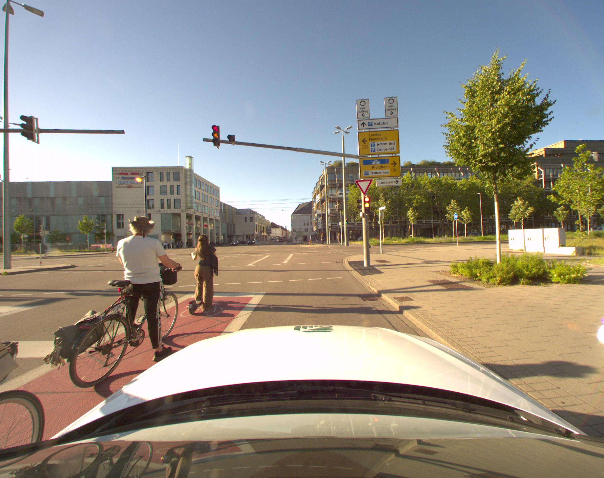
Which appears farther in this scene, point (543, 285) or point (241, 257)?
point (241, 257)

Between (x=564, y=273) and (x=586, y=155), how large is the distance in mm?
19341

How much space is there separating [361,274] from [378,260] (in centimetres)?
459

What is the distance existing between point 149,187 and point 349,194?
51339 mm

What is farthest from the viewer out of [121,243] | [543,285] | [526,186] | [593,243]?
[526,186]

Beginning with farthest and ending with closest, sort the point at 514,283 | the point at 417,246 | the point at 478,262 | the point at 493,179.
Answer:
the point at 417,246, the point at 478,262, the point at 493,179, the point at 514,283

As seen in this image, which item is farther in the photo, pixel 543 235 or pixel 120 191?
pixel 120 191

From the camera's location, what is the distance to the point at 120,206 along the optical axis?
203 feet

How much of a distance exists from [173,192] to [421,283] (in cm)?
6794

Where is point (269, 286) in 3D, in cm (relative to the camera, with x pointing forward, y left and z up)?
(733, 97, -142)

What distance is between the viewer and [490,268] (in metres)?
6.37

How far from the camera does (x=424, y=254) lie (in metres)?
15.3

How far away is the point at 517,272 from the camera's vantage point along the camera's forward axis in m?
6.22

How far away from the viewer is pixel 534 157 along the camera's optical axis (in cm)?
659

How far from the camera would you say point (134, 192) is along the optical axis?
6214 centimetres

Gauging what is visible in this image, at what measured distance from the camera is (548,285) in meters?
5.59

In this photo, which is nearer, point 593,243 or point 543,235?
point 543,235

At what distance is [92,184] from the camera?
203ft

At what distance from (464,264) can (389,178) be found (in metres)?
5.45

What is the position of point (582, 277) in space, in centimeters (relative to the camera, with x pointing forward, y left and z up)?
(612, -754, -102)

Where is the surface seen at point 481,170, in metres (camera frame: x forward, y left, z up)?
(7.20, -5.64, 2.12)

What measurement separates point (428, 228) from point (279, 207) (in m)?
55.8

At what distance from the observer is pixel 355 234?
74.8 m
